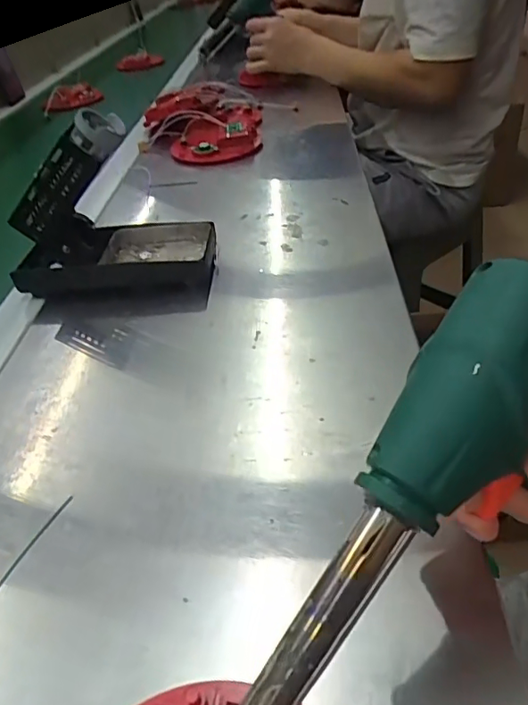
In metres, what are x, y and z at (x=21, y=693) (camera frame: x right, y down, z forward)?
(-0.097, 0.137, 0.210)

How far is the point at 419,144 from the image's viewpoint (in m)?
0.969

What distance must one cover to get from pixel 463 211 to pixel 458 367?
1.025 metres

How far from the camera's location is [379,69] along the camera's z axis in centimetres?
87.4

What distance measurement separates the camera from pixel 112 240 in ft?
1.585

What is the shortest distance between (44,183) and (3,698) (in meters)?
0.358

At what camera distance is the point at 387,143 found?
1.006 meters

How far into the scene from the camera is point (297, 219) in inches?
21.22

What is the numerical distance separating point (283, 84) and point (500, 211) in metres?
1.325

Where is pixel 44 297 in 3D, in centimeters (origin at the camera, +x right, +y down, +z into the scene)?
(-19.5, -4.9, 46.3)

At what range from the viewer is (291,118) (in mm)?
913

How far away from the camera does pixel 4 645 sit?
0.740ft

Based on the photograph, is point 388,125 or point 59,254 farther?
point 388,125

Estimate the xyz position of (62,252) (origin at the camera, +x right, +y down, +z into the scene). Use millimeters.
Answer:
(-177, -88, 460)

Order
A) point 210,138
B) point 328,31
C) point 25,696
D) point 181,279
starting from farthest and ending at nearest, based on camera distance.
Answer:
point 328,31, point 210,138, point 181,279, point 25,696

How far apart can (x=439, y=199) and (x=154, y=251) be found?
69.8cm

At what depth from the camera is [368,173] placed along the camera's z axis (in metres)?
1.042

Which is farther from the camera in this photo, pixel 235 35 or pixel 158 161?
pixel 235 35

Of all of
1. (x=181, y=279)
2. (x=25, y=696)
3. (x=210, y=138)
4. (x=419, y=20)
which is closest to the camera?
(x=25, y=696)

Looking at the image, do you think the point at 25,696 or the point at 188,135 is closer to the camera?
the point at 25,696

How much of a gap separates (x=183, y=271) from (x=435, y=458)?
332mm

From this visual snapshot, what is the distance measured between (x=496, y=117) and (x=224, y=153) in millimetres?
596

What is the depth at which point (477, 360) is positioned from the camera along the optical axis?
5.84 inches
